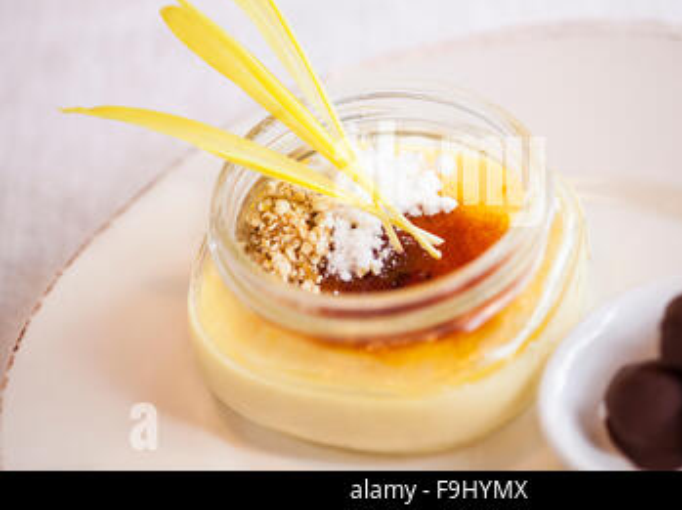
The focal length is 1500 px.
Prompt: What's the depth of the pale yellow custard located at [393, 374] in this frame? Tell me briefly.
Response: The pale yellow custard located at [393, 374] appears at a camera distance of 316mm.

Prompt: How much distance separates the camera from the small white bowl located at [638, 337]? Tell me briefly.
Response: Looking through the camera, the small white bowl located at [638, 337] is about 327mm away.

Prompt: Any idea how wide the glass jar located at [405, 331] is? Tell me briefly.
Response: In reality, the glass jar located at [405, 331] is 87mm wide.

